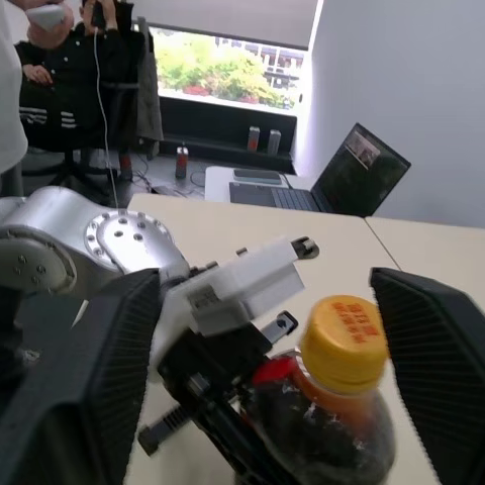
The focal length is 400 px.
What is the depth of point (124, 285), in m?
0.086
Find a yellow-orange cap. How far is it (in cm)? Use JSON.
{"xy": [344, 344], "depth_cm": 12.5}
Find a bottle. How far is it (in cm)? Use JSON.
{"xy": [314, 406], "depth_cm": 14.3}
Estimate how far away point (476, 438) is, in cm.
6.5
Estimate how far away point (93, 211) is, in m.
0.245
